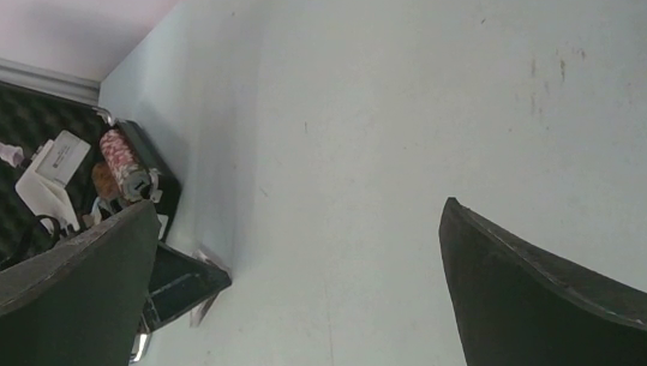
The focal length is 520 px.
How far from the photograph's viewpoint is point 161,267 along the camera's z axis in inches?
15.19

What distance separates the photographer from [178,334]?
0.499m

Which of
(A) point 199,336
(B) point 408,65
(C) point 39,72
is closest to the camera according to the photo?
(B) point 408,65

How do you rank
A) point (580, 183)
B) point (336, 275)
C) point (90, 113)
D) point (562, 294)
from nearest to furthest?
point (562, 294)
point (580, 183)
point (336, 275)
point (90, 113)

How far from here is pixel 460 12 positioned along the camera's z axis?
27.8 centimetres

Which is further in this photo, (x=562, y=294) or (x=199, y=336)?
(x=199, y=336)

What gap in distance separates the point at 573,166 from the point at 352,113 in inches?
5.94

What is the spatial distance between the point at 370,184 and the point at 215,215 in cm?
20.3

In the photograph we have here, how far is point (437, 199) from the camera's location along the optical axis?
0.895 feet

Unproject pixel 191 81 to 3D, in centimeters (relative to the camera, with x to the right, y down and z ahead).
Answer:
(-14.7, -11.4, 56.6)

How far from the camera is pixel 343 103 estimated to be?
34.6 cm

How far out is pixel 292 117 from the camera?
0.394 meters

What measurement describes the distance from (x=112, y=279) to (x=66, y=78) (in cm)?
90.8

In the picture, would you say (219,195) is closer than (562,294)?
No

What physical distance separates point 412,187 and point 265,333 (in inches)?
6.59

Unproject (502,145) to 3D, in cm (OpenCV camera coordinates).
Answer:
(8.4, -1.8, 24.7)

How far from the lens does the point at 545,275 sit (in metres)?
0.094

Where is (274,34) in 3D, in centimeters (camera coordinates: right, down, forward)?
(-4.2, -12.8, 43.6)

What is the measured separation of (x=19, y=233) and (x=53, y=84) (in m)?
0.319

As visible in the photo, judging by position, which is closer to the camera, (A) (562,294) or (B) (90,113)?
(A) (562,294)

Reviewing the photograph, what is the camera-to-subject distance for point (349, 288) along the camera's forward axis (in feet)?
1.040

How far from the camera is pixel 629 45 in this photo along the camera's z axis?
0.680 ft

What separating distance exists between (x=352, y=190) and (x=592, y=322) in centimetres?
25.2
